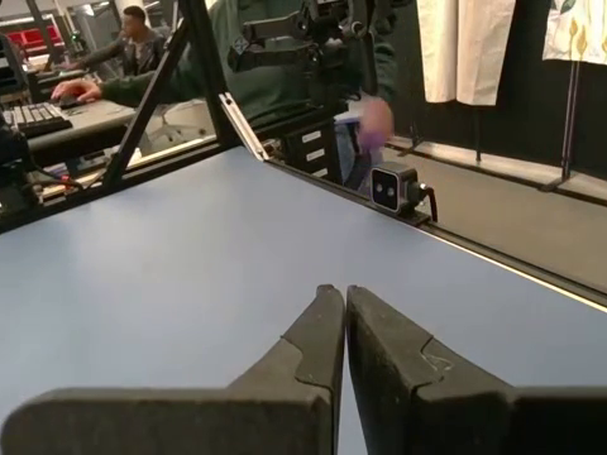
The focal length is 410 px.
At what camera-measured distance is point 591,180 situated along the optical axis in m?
1.907

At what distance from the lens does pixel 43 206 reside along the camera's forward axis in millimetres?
666

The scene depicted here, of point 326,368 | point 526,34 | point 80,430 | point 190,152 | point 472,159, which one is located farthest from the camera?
point 472,159

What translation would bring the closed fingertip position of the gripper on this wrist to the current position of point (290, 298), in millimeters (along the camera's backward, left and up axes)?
(-243, 23, -41)

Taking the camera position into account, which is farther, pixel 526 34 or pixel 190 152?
pixel 526 34

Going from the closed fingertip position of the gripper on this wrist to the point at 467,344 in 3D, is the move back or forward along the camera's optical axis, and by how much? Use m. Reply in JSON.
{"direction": "forward", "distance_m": 0.168}

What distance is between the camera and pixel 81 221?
59.5 centimetres

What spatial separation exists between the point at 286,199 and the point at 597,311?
36.1cm

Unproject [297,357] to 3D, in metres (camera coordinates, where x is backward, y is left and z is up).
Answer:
(-0.067, 0.001, -0.021)

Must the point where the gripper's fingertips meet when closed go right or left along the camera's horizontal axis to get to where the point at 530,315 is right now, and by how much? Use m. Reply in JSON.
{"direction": "right", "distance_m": 0.152}

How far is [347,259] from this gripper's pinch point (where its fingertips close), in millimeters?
282

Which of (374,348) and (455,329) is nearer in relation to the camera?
(374,348)

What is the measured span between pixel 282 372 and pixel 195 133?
85.4 cm

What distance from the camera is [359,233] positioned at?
1.410 ft

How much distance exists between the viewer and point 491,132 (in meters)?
2.321

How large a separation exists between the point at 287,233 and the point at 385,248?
114 millimetres

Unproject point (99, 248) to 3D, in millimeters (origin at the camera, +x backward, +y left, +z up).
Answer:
(-503, 251, -26)

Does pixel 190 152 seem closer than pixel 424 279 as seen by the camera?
No

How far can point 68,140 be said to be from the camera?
1.015 m

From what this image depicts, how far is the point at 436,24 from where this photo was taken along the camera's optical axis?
2165mm

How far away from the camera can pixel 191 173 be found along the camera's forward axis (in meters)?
0.705

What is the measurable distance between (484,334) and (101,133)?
1.060m

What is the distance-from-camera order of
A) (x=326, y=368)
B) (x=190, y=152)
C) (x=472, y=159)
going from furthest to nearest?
(x=472, y=159) > (x=190, y=152) > (x=326, y=368)

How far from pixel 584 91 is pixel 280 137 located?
162.4 centimetres

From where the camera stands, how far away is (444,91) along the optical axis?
91.05 inches

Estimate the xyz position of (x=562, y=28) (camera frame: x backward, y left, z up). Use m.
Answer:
(-1.710, -1.091, 0.841)

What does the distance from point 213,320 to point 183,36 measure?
0.572m
